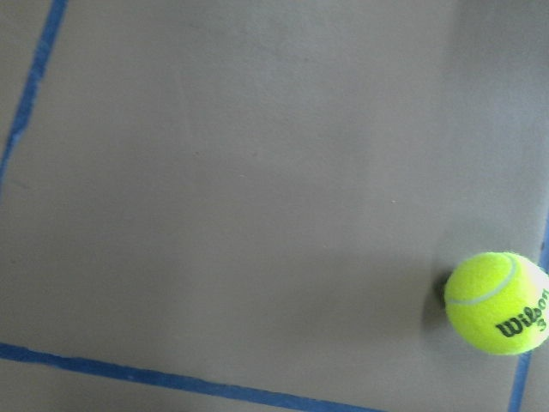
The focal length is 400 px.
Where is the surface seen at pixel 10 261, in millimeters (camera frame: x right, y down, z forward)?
(-174, 37, 260)

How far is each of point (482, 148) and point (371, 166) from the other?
0.304 ft

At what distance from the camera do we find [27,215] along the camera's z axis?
10.34 inches

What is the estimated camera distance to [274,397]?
28.3 centimetres

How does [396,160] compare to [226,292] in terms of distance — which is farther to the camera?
[396,160]

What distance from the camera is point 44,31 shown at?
0.27m

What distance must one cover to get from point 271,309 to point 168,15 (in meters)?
0.22

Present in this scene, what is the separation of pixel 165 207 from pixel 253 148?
7.4 cm

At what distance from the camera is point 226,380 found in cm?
27.8

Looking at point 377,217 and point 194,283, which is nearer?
point 194,283

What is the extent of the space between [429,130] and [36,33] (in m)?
0.29

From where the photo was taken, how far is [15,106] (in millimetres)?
263

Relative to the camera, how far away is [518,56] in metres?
0.32

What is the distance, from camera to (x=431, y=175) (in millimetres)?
304

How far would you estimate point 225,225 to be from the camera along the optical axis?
11.07 inches

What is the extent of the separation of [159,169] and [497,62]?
0.901 ft

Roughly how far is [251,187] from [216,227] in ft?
0.12

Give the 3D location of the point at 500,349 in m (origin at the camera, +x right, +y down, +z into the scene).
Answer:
(0.145, 0.094, 0.255)

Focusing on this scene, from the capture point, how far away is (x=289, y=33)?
0.957ft

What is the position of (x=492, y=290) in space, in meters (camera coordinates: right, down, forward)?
(0.137, 0.054, 0.250)
